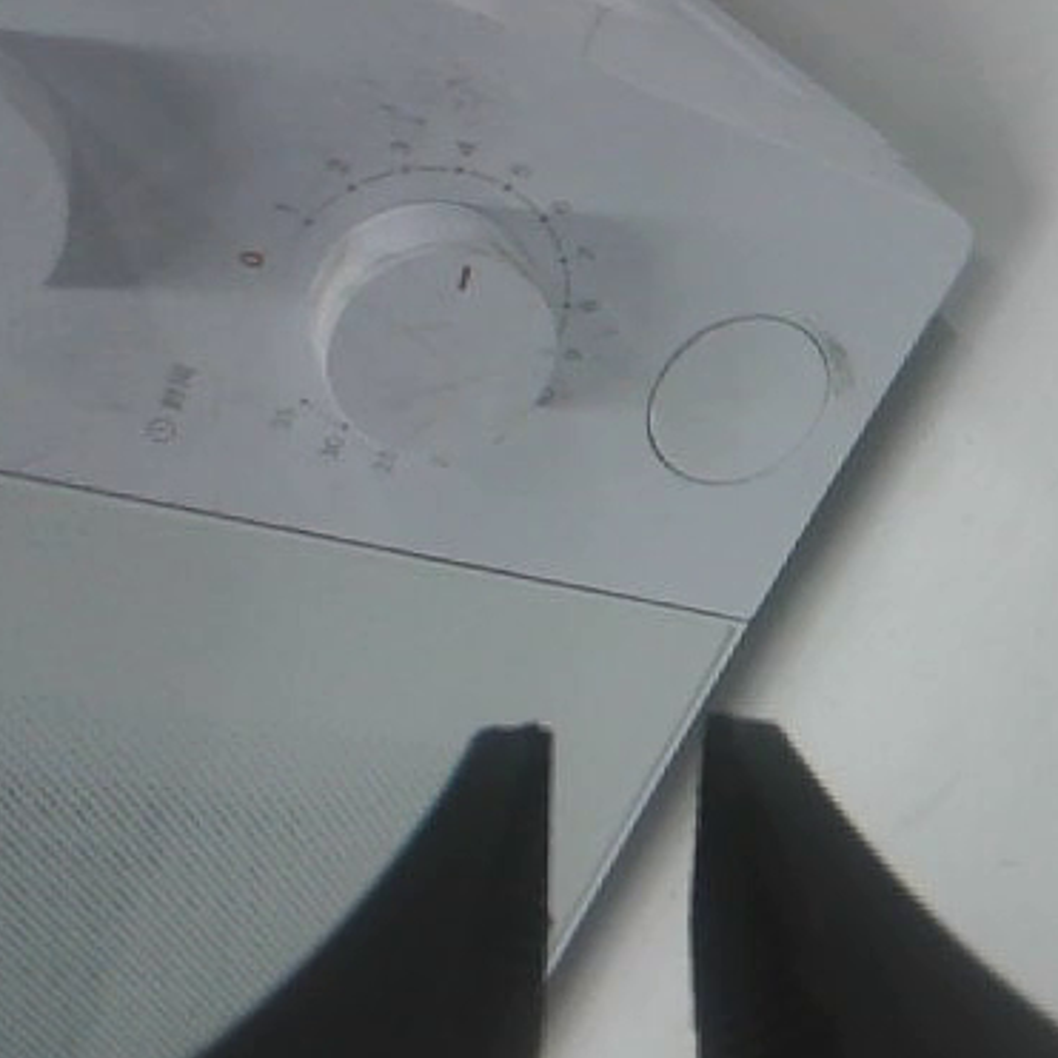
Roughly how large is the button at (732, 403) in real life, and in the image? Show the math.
True span: about 3.5 cm
Endpoints: (670, 466), (807, 329)
Apparent span = sqrt((807 - 670)^2 + (466 - 329)^2) = 194 px
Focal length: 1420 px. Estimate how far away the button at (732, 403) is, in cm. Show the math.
Depth = focal length * true span / apparent span = 1420 * 3.5 / 194 = 25.6 cm
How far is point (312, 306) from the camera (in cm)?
22.2
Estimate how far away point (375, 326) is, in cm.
21.0
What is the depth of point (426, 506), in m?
0.25
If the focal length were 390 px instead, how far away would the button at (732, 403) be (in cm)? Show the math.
Depth = focal length * true span / apparent span = 390 * 3.5 / 194 = 7.0 cm
